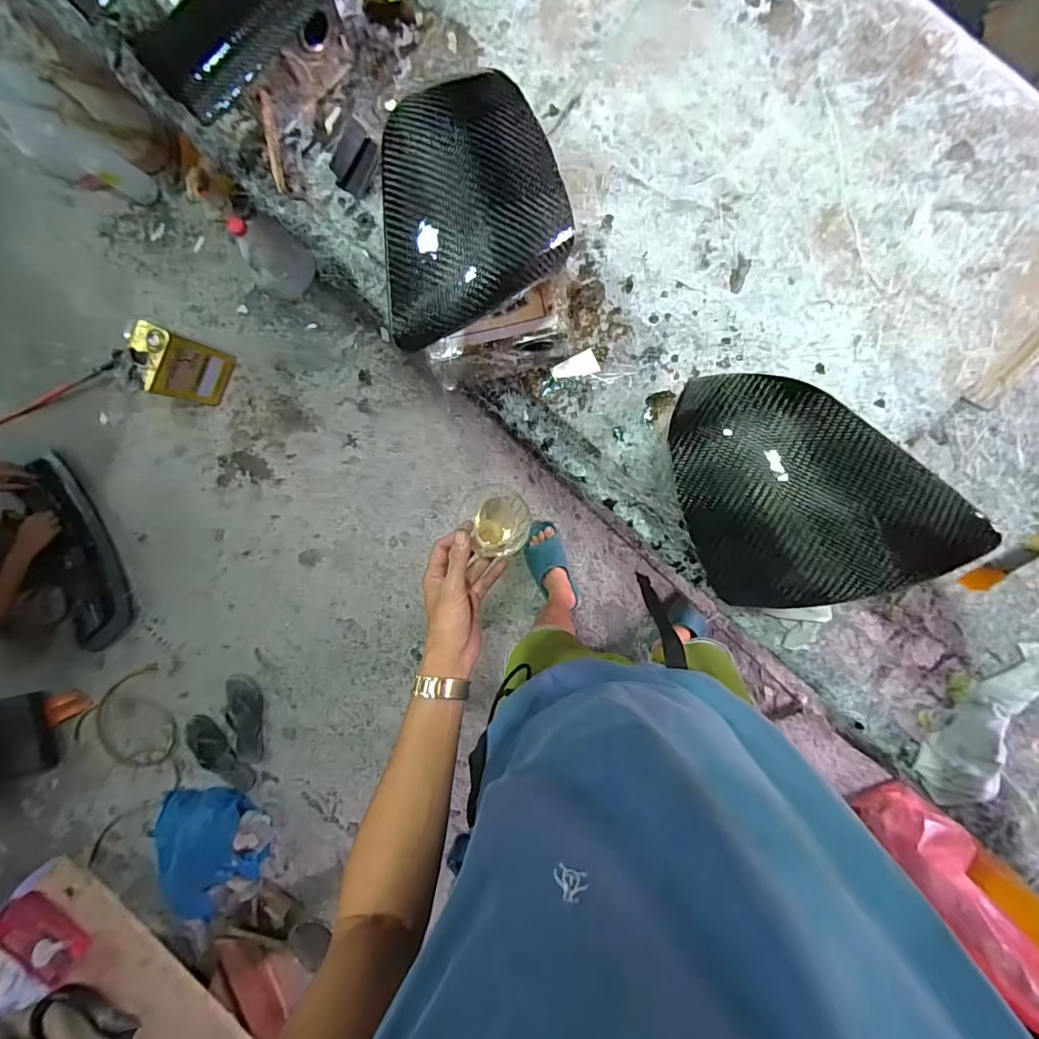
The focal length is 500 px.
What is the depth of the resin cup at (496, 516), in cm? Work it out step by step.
Edge pixels: (458, 517), (533, 517)
Actual size parallel to the image plane ≈ 8.4 cm
Size in pixels = 533 − 458 = 75 px
Depth = focal length × actual size / size in pixels = 500 × 8.4 / 75 = 56.0 cm
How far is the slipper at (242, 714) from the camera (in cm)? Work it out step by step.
Edge pixels: (246, 676), (245, 761)
Actual size parallel to the image plane ≈ 26.8 cm
Size in pixels = √((246 − 245)² + (761 − 676)²) = 85 px
Depth = focal length × actual size / size in pixels = 500 × 26.8 / 85 = 157.6 cm
